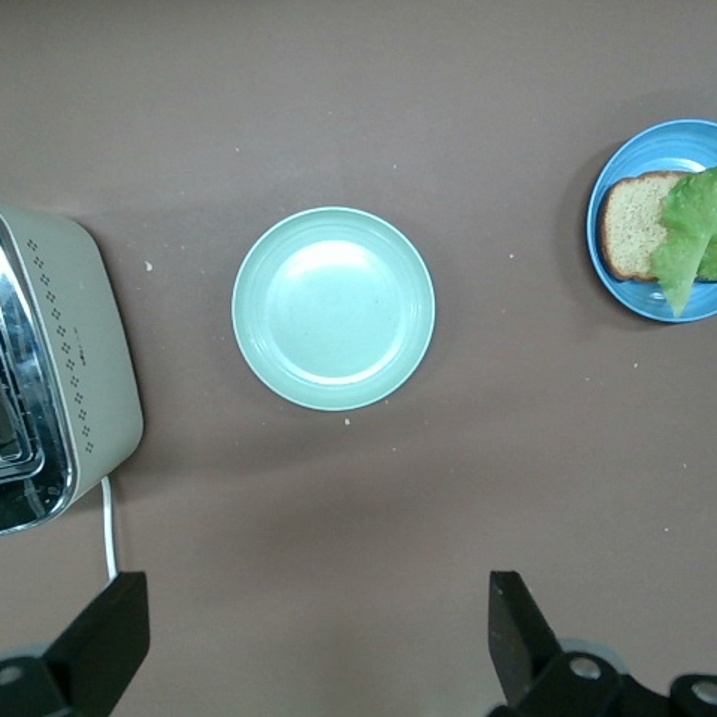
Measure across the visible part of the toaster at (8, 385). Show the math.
Actual span ≈ 23.8 cm
Edge pixels: (8, 205), (8, 532)
Span in the image = 532 - 205 = 327 px
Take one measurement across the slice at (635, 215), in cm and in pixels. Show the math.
Actual span ≈ 10.8 cm
Edge pixels: (618, 278), (648, 172)
Span in the image = √((648 - 618)² + (278 - 172)²) = 110 px
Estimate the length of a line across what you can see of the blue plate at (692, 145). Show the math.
Actual span ≈ 19.9 cm
Edge pixels: (683, 120), (683, 321)
Span in the image = 321 - 120 = 201 px
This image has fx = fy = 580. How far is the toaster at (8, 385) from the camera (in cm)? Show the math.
Depth = focal length · actual span / span in the image = 580 · 23.8 / 327 = 42.2 cm
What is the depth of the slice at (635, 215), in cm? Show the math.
Depth = focal length · actual span / span in the image = 580 · 10.8 / 110 = 56.9 cm
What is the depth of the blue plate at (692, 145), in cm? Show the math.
Depth = focal length · actual span / span in the image = 580 · 19.9 / 201 = 57.4 cm
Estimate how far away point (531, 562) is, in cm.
63.7
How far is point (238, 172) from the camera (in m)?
0.567
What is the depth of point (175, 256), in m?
0.574
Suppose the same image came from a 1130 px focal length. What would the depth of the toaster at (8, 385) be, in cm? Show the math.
Depth = focal length · actual span / span in the image = 1130 · 23.8 / 327 = 82.2 cm
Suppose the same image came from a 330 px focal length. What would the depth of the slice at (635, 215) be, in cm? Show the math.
Depth = focal length · actual span / span in the image = 330 · 10.8 / 110 = 32.4 cm
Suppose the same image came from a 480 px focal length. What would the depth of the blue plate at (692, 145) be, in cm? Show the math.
Depth = focal length · actual span / span in the image = 480 · 19.9 / 201 = 47.5 cm
